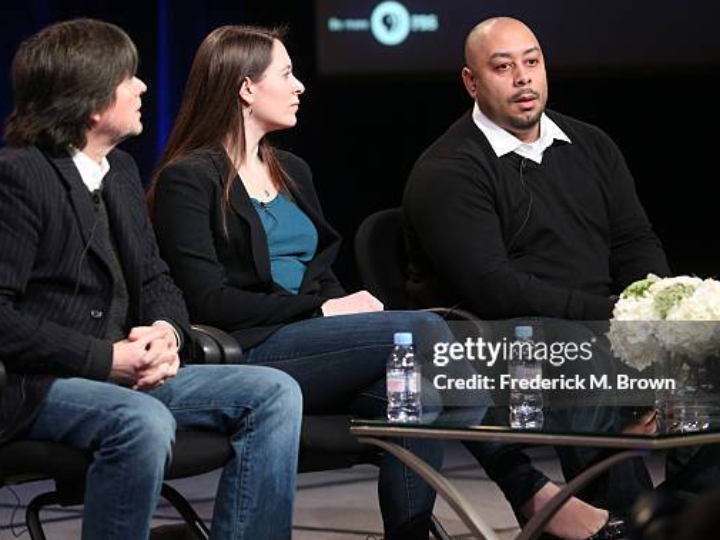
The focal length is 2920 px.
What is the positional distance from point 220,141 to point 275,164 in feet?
0.75

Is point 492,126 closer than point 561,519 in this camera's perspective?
No

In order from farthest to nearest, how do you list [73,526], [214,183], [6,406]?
[73,526] → [214,183] → [6,406]

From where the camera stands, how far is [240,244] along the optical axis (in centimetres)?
679

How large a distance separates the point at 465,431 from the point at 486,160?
245cm

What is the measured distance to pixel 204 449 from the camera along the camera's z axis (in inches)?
216

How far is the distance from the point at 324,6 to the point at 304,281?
4854 mm

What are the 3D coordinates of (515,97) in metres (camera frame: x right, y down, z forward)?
(0.41, -0.46, 7.77)

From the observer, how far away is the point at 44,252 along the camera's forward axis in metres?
5.57

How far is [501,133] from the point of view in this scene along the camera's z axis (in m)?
7.80

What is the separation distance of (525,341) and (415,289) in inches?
58.7

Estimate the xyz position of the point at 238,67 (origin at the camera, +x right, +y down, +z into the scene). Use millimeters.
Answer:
(-293, -489, 7036)

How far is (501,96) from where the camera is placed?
7.81 m

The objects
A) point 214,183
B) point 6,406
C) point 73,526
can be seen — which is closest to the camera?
point 6,406

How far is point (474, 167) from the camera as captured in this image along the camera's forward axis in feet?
25.1

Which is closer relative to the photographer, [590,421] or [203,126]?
[590,421]

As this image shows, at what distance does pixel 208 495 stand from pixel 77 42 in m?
4.46

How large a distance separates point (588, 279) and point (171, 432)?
259 centimetres

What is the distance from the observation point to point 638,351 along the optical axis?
5712mm

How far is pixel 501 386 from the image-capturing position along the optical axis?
232 inches

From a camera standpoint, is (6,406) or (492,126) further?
(492,126)

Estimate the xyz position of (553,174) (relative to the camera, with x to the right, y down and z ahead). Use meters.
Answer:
(0.52, -0.26, 7.79)

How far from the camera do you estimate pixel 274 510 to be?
550 centimetres
